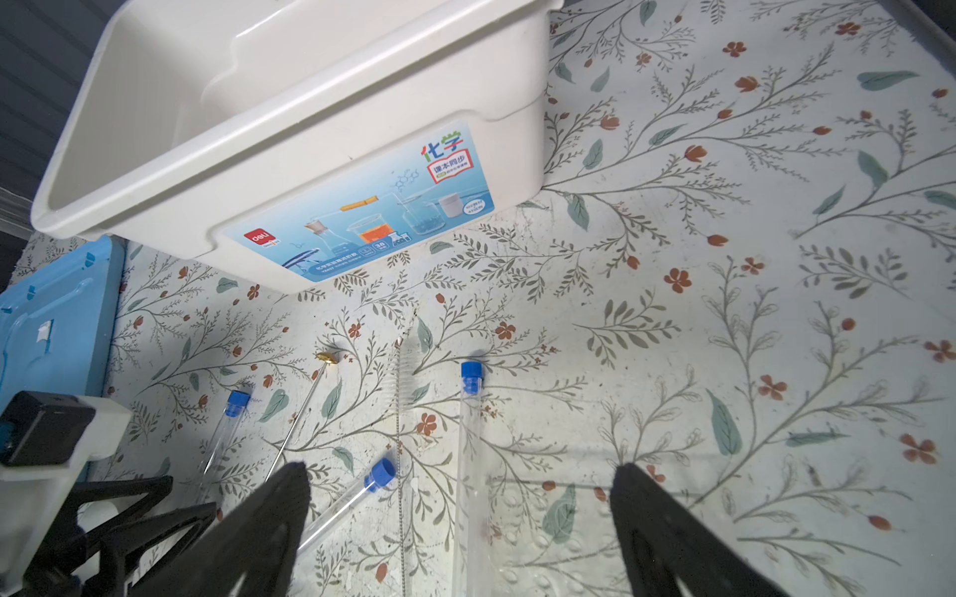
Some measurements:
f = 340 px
L/R of the brass-tipped rod seen at column 302, row 408 w.r.t. gripper - left
remaining stroke from the fingertips to the brass-tipped rod seen at column 302, row 408 - 15.6 cm
